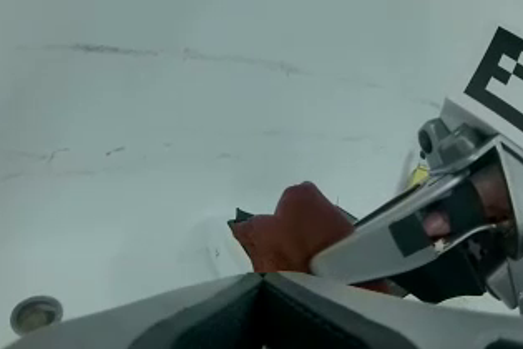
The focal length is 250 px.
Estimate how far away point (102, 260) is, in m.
0.333
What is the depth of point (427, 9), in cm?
47.4
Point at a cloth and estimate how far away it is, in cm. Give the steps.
Pixel: (299, 223)
Edges: (251, 257), (336, 208)
Span in pixels = √((336 - 251)² + (257 - 208)²) = 98 px
True span ≈ 6.8 cm
Depth = focal length × true span / span in pixels = 250 × 6.8 / 98 = 17.3 cm
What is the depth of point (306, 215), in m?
0.168
